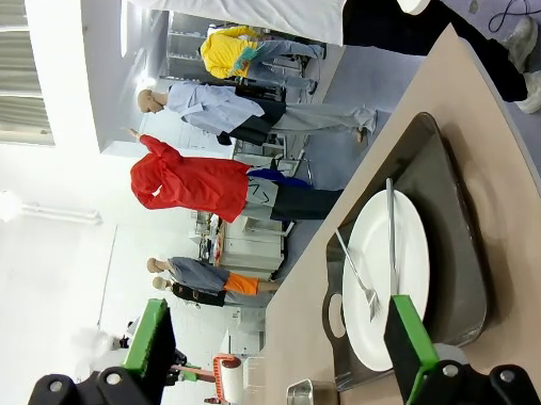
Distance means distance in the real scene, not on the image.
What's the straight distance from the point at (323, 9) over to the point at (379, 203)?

They're about 2.0 ft apart.

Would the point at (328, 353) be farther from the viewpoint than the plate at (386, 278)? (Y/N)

Y

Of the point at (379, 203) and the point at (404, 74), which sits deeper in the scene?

It's the point at (404, 74).

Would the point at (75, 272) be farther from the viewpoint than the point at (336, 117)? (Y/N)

Y

